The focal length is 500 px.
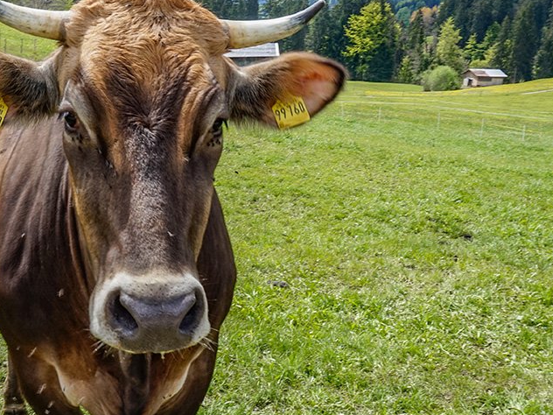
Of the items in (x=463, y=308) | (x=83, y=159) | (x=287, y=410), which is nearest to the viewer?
(x=83, y=159)

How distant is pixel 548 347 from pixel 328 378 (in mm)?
2596

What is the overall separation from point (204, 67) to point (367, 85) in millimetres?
73588

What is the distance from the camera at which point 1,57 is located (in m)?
2.50

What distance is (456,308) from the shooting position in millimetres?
6378

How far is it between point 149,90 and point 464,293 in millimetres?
5936

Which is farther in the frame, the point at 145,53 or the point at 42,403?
the point at 42,403

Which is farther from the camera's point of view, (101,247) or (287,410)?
(287,410)

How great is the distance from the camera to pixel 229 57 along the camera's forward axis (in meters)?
2.86

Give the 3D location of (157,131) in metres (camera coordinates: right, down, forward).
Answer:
(-0.44, -0.28, 1.87)

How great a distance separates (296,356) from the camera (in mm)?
4990

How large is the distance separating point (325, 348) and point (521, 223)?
6.69 meters

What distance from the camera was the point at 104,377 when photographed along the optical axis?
8.26 feet

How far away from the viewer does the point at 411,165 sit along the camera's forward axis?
15.9m

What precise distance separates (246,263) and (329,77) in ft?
15.9

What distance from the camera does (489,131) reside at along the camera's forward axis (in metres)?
33.3

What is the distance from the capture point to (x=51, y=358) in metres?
2.66

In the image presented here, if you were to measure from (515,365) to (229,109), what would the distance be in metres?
4.21

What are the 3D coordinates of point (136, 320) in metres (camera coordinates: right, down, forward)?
(-0.46, 0.37, 1.66)

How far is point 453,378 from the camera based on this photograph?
4.88m

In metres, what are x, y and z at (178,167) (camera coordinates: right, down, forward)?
(-0.37, -0.15, 1.91)

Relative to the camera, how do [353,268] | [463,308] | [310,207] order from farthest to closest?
1. [310,207]
2. [353,268]
3. [463,308]

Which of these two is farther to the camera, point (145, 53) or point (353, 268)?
point (353, 268)
